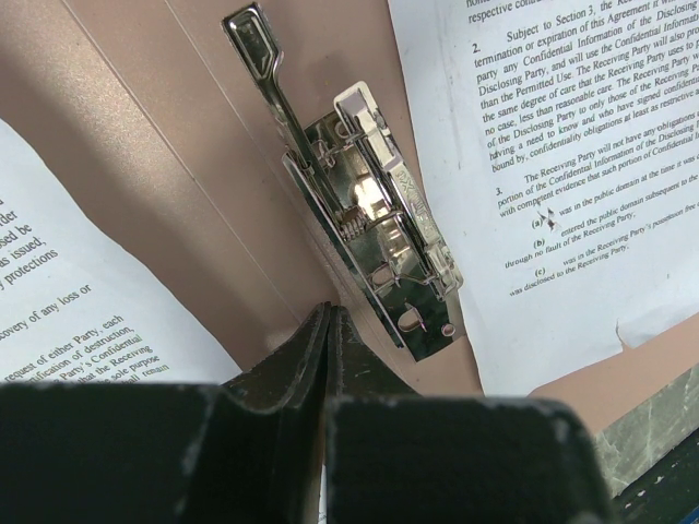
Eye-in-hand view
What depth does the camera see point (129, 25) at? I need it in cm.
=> about 10.7 cm
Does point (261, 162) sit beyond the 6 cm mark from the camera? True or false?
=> true
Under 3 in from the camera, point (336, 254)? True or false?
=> false
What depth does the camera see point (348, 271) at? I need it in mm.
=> about 148 mm
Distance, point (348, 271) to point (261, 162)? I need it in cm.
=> about 4.7 cm
